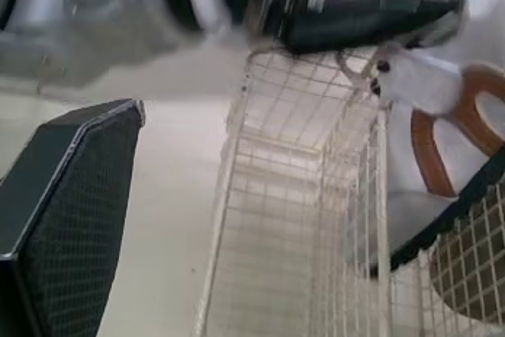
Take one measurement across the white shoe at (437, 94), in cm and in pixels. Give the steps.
True size ≈ 6.0 cm
Edges: (388, 59), (504, 142)
Apparent size = √((504 − 388)² + (142 − 59)²) = 143 px
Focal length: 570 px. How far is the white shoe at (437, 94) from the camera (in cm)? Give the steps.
Distance from the camera = focal length × true size ÷ apparent size = 570 × 6.0 ÷ 143 = 23.9 cm
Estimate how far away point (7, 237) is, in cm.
6.1
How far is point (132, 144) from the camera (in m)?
0.10
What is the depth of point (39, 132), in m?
0.08
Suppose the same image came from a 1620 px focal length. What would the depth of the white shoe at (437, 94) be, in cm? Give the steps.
Distance from the camera = focal length × true size ÷ apparent size = 1620 × 6.0 ÷ 143 = 68.0 cm
